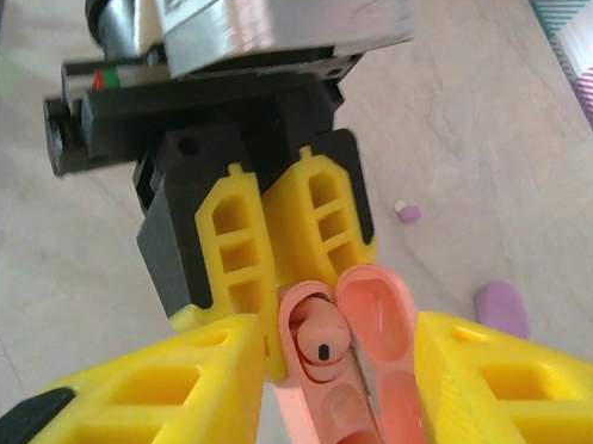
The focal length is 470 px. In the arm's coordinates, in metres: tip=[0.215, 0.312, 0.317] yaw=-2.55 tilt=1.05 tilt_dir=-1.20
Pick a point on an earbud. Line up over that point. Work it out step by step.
Earbud: at (322, 338)
Going straight down, the gripper lands at: (280, 369)
Gap right in the image ≈ 0.010 m
Gap up in the image ≈ 0.008 m
Image right, in the arm's axes = (cos(yaw), sin(yaw)) = (cos(-2.55), sin(-2.55)) = (-0.830, -0.558)
Image up, in the arm's axes = (-sin(yaw), cos(yaw)) = (0.558, -0.830)
Move = gap right · image right + gap up · image up = 0.010 · (-0.830, -0.558) + 0.008 · (0.558, -0.830) = (-0.004, -0.012) m
New position = tip + move = (0.215, 0.312) + (-0.004, -0.012) = (0.211, 0.300) m
Distance to move = √((-0.004)² + (-0.012)²) = 0.013 m
Lined up already (within 0.02 m)? 0.013 < 0.02, so yes
